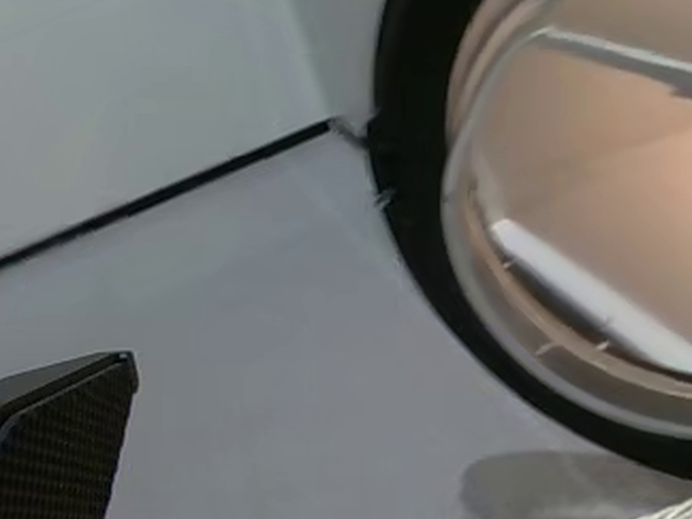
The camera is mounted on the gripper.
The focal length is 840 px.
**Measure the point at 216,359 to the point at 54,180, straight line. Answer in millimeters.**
Estimated: 761 millimeters.

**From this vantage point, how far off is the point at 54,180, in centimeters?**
That's 180.3 centimeters.

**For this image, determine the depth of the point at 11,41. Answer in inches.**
Somewhere near 65.8 inches.

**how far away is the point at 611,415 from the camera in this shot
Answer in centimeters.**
The depth is 46.8 centimeters.

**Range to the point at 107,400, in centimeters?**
Roughly 10.5 centimeters from the viewpoint.

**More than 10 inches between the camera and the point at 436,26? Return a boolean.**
True

